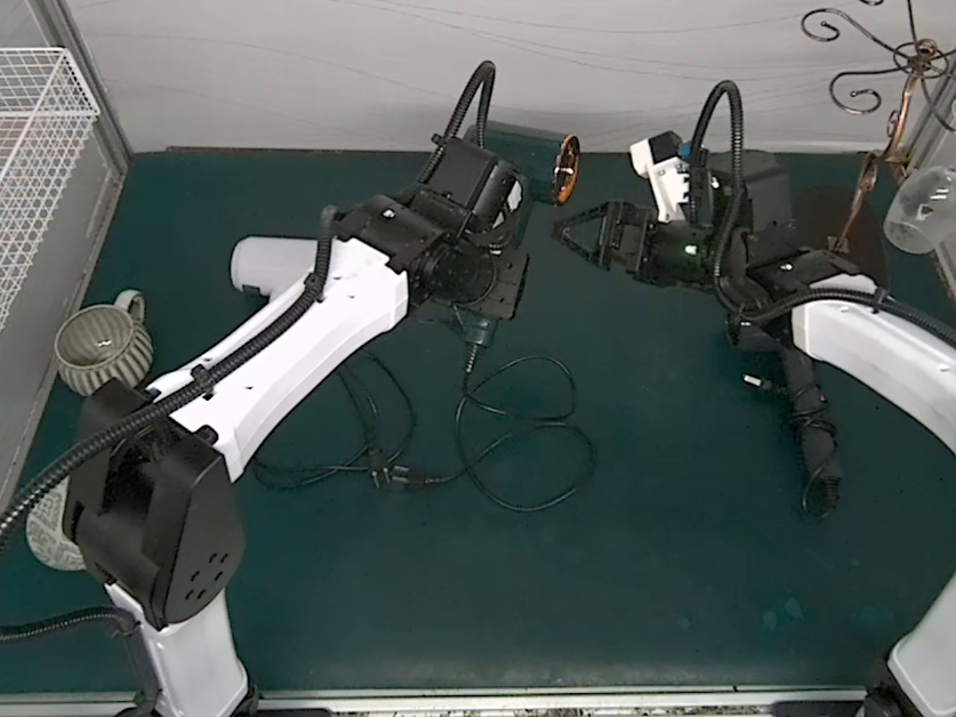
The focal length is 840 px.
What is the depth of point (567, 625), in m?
0.825
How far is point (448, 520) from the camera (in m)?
0.905
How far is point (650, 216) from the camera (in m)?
0.790
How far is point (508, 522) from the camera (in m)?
0.890
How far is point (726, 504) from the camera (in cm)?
90.7
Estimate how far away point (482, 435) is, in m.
0.957
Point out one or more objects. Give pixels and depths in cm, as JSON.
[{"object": "clear wine glass", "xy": [923, 204], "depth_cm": 87.4}, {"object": "metal glass holder stand", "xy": [929, 72], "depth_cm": 88.6}, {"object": "green dryer black cord", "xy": [402, 482], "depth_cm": 91.4}]
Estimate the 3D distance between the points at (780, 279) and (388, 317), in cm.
31.9
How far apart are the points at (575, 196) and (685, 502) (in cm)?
35.3
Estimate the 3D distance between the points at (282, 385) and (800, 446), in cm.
64.6
